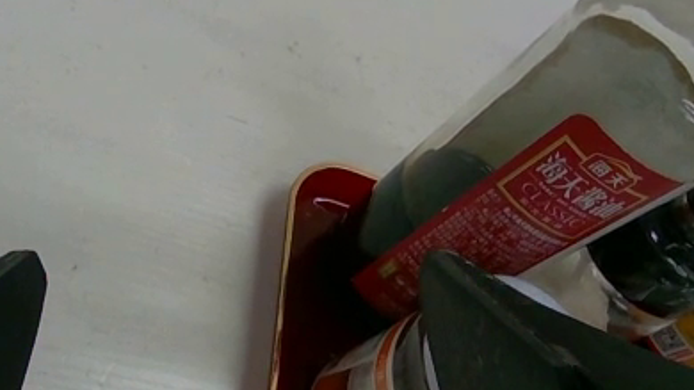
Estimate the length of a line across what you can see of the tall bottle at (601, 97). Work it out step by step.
True span ≈ 6.0 cm
Edges: (561, 20), (656, 204)
Span in the image = √((656 − 561)² + (204 − 20)²) = 207 px
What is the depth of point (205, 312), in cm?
28.7
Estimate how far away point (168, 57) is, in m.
0.35
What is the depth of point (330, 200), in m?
0.33
